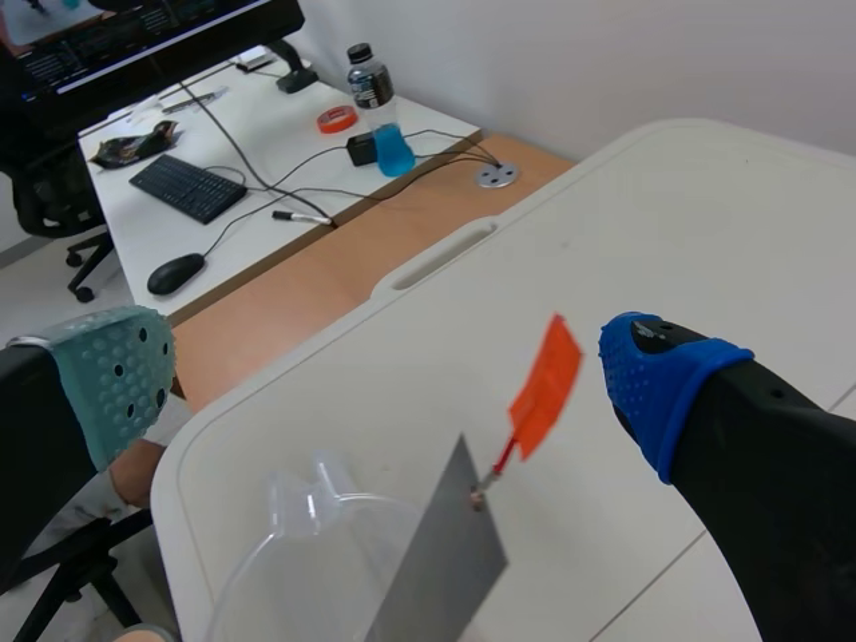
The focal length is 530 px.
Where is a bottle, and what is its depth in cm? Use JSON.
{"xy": [369, 80], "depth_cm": 83.6}
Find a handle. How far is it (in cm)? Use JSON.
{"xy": [476, 230], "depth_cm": 45.2}
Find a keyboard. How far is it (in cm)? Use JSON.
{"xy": [189, 187], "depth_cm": 110.6}
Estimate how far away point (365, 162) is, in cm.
100.6
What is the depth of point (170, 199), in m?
1.099
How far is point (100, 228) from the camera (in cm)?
246.2
